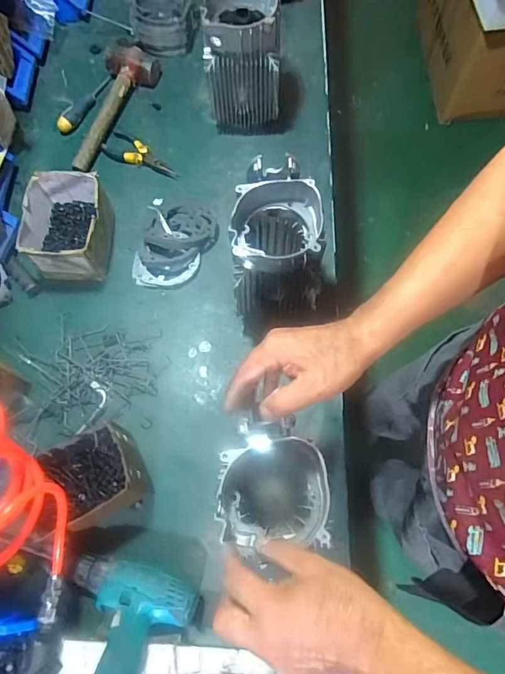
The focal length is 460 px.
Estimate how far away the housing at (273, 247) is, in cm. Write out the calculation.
Edge pixels: (258, 155), (273, 327)
Real span: about 24.8 cm
Apparent span = sqrt((273 - 258)^2 + (327 - 155)^2) = 173 px
Distance from the camera = focal length * real span / apparent span = 460 * 24.8 / 173 = 65.9 cm
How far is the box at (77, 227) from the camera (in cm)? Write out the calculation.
Edge pixels: (65, 170), (65, 281)
Real span: about 17.9 cm
Apparent span = 281 - 170 = 111 px
Distance from the camera = focal length * real span / apparent span = 460 * 17.9 / 111 = 74.2 cm
